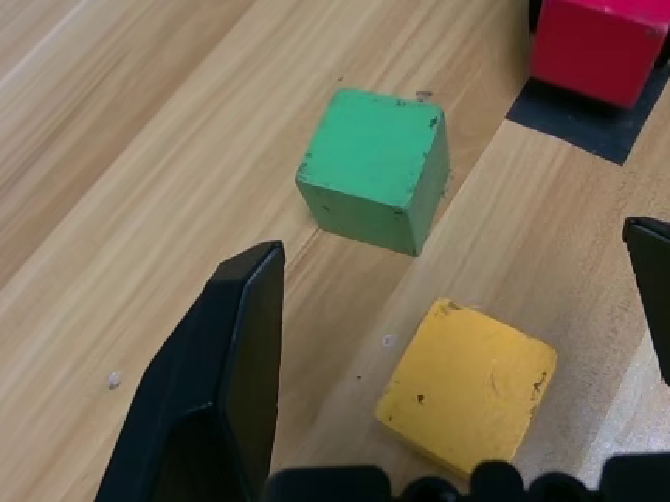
To grasp the yellow block at (470,385), the gripper must open about 1.5 in.
